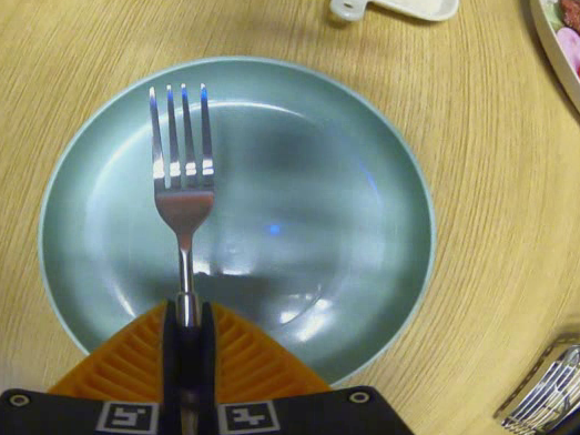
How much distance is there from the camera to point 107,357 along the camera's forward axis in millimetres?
97

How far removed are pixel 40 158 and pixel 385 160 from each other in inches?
8.79

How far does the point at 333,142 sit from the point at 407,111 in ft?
0.219

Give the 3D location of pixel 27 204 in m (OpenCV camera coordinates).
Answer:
(-0.175, -0.004, 0.200)

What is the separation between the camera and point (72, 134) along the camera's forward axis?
8.02 inches

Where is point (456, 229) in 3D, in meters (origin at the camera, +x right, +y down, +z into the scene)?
(0.113, 0.013, 0.228)

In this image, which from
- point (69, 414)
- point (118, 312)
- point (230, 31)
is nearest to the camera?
point (69, 414)

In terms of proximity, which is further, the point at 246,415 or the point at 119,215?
the point at 119,215

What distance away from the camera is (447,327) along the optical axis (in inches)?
8.86

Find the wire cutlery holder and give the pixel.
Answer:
(562,388)

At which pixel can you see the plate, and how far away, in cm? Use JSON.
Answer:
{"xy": [348, 212], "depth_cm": 21.0}

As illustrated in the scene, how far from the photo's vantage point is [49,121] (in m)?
0.203

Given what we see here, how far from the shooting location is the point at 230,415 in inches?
2.86

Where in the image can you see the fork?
(182,172)

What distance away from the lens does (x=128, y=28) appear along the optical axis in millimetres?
213

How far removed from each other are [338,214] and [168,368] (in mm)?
140

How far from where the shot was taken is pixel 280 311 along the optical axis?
208mm

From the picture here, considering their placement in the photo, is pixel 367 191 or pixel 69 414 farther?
pixel 367 191

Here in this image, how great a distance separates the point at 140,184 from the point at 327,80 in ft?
0.419

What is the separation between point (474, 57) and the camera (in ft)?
0.775
